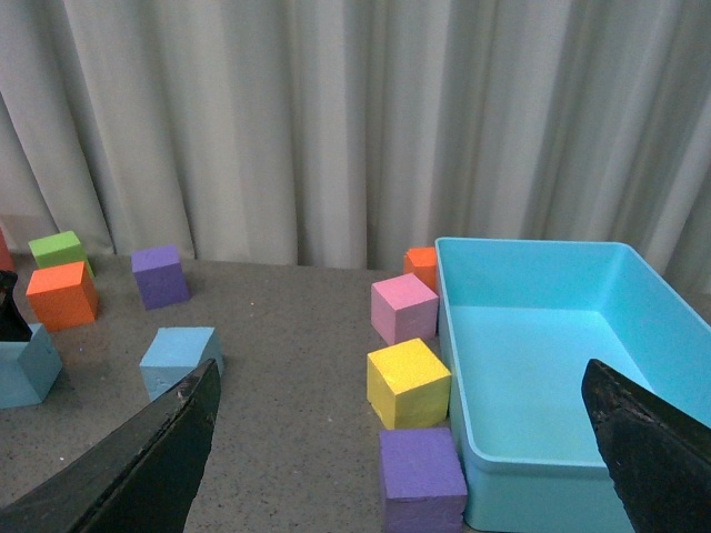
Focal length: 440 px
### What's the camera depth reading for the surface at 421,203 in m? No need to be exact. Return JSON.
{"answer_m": 0.66}

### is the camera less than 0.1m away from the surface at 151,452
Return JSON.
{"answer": true}

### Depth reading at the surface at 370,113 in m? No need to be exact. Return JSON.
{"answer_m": 0.62}

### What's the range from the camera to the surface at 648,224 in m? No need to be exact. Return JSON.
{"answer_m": 0.66}

